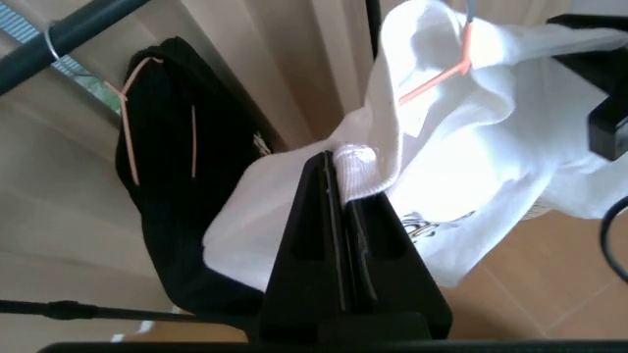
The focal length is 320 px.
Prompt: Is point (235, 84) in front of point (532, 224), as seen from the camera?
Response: yes

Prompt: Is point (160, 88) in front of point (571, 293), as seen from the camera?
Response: yes

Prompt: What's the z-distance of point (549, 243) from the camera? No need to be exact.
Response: 1.14 m

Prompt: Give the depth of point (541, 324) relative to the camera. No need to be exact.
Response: 1.04 m

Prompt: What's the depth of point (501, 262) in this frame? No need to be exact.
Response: 1.16 m

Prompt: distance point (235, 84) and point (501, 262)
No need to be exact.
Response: 1.11 m

